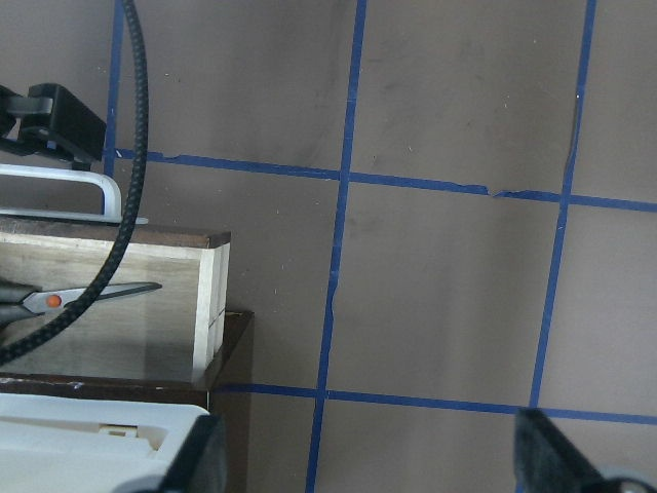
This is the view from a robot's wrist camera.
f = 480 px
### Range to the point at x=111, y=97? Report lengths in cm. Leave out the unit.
48.3

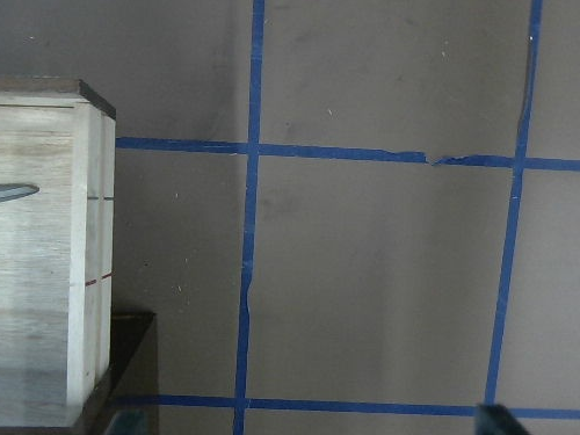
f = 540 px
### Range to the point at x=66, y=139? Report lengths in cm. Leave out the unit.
34.8

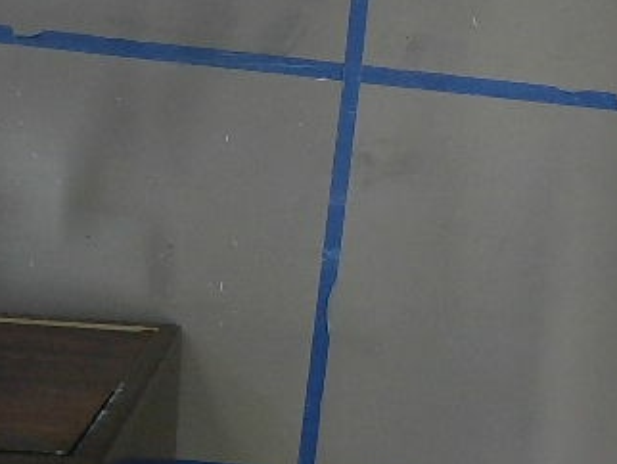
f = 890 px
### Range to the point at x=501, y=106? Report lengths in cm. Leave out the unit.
49.8

